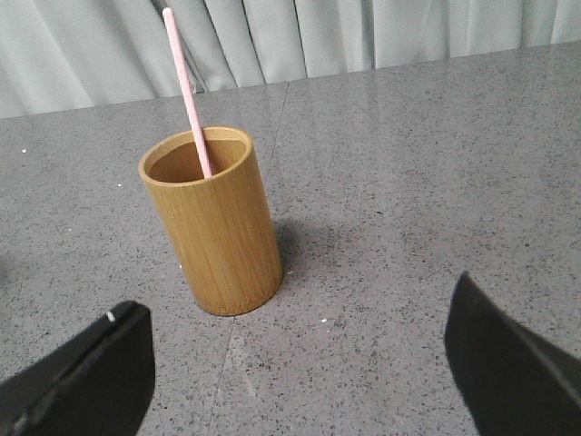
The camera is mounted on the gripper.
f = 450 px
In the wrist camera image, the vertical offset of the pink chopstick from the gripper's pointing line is 8.7 centimetres up.
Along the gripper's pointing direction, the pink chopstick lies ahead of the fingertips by 25.0 centimetres.
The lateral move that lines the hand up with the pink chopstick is 9.0 centimetres to the left.
